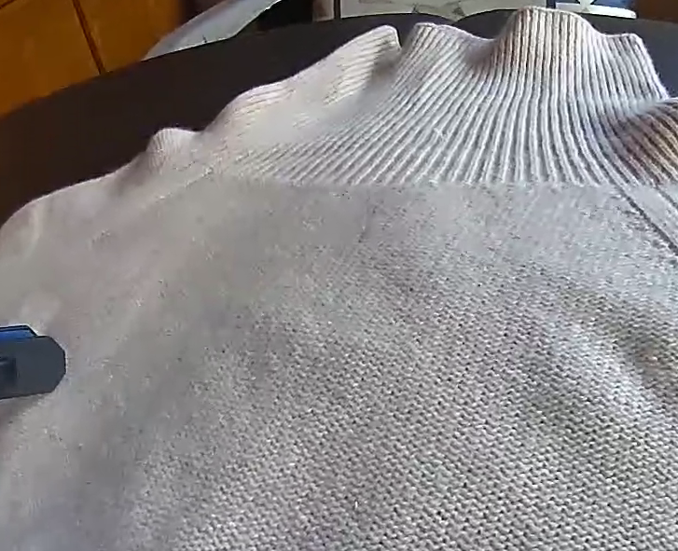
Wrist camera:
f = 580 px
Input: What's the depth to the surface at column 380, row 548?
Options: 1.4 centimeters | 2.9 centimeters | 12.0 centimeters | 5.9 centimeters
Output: 12.0 centimeters
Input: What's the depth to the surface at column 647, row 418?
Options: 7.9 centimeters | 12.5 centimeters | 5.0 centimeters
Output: 12.5 centimeters
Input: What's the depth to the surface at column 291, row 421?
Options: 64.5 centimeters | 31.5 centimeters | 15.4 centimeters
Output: 15.4 centimeters
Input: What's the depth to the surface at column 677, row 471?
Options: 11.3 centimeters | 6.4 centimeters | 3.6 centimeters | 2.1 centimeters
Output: 11.3 centimeters
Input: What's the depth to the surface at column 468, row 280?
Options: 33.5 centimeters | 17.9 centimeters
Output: 17.9 centimeters
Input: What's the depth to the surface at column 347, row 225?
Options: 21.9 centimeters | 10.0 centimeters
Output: 21.9 centimeters
